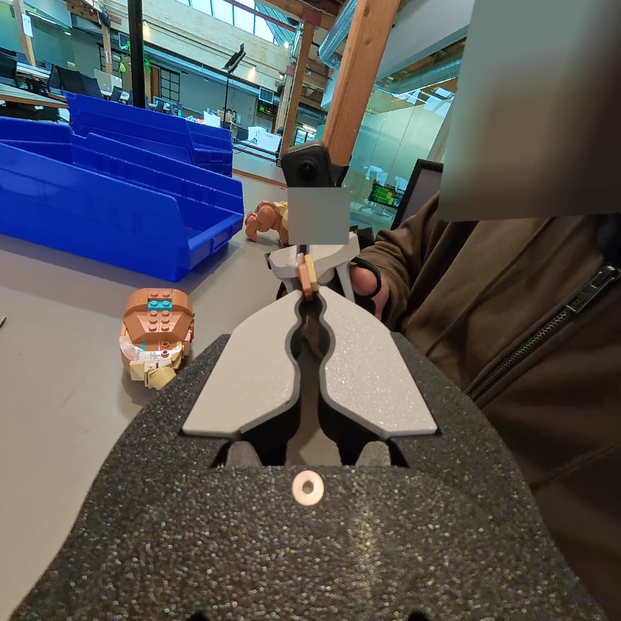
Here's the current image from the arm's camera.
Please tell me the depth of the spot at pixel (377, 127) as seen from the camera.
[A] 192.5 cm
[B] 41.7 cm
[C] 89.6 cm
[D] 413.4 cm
D
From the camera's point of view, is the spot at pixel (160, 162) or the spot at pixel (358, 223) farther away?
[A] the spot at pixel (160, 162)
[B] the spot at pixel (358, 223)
B
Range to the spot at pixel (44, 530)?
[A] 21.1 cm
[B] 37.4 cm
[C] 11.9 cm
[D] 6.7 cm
C
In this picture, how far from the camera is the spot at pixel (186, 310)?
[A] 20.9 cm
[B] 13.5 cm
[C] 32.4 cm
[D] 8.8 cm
A
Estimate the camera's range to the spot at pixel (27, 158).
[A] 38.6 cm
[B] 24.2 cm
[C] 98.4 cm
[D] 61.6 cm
B
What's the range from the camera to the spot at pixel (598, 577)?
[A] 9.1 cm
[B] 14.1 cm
B
